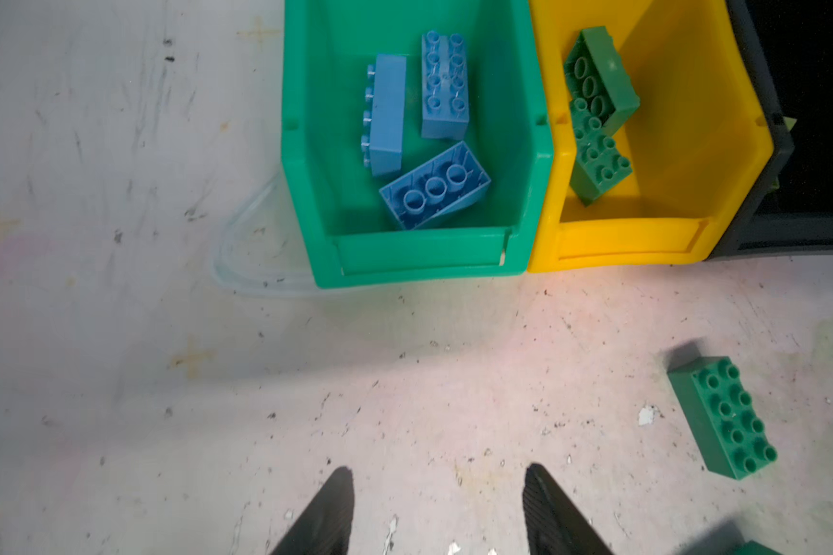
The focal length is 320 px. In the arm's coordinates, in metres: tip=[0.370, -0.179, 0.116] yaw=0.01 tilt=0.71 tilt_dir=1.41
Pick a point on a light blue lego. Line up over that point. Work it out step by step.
Light blue lego: pixel (450, 182)
Spot straight below the gripper: (408, 426)
Error right in the picture ≈ 0.022 m
Error up in the picture ≈ 0.138 m
Picture right, in the arm's axes = (cos(yaw), sin(yaw)) = (cos(0.01), sin(0.01)) = (1.000, 0.010)
Picture up, in the arm's axes = (-sin(yaw), cos(yaw)) = (-0.010, 1.000)
Move = error right × picture right + error up × picture up = 0.022 × (1.000, 0.010) + 0.138 × (-0.010, 1.000) = (0.021, 0.138) m
New position = tip + move = (0.370, -0.179) + (0.021, 0.138) = (0.391, -0.041) m
Length of the move = √(0.021² + 0.138²) = 0.140 m
Lined up already (within 0.02 m)? 0.140 ≥ 0.02, so no
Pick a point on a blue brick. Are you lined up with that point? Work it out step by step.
Blue brick: pixel (383, 144)
Spot straight below the gripper: (408, 426)
Error right in the picture ≈ -0.019 m
Error up in the picture ≈ 0.152 m
Picture right, in the arm's axes = (cos(yaw), sin(yaw)) = (cos(0.01), sin(0.01)) = (1.000, 0.010)
Picture up, in the arm's axes = (-sin(yaw), cos(yaw)) = (-0.010, 1.000)
Move = error right × picture right + error up × picture up = -0.019 × (1.000, 0.010) + 0.152 × (-0.010, 1.000) = (-0.021, 0.152) m
New position = tip + move = (0.370, -0.179) + (-0.021, 0.152) = (0.349, -0.027) m
Length of the move = √((-0.021)² + 0.152²) = 0.153 m
Lined up (within 0.02 m)? 0.153 ≥ 0.02, so no
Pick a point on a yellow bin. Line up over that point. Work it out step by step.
Yellow bin: pixel (696, 140)
Spot straight below the gripper: (408, 426)
Error right in the picture ≈ 0.171 m
Error up in the picture ≈ 0.158 m
Picture right, in the arm's axes = (cos(yaw), sin(yaw)) = (cos(0.01), sin(0.01)) = (1.000, 0.010)
Picture up, in the arm's axes = (-sin(yaw), cos(yaw)) = (-0.010, 1.000)
Move = error right × picture right + error up × picture up = 0.171 × (1.000, 0.010) + 0.158 × (-0.010, 1.000) = (0.169, 0.160) m
New position = tip + move = (0.370, -0.179) + (0.169, 0.160) = (0.539, -0.019) m
Length of the move = √(0.169² + 0.160²) = 0.233 m
Lined up already (within 0.02 m)? 0.233 ≥ 0.02, so no
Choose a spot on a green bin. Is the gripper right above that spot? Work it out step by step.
Green bin: pixel (351, 20)
Spot straight below the gripper: (408, 426)
Error right in the picture ≈ -0.043 m
Error up in the picture ≈ 0.240 m
Picture right, in the arm's axes = (cos(yaw), sin(yaw)) = (cos(0.01), sin(0.01)) = (1.000, 0.010)
Picture up, in the arm's axes = (-sin(yaw), cos(yaw)) = (-0.010, 1.000)
Move = error right × picture right + error up × picture up = -0.043 × (1.000, 0.010) + 0.240 × (-0.010, 1.000) = (-0.045, 0.240) m
New position = tip + move = (0.370, -0.179) + (-0.045, 0.240) = (0.325, 0.061) m
Length of the move = √((-0.045)² + 0.240²) = 0.244 m
Lined up (within 0.02 m)? 0.244 ≥ 0.02, so no
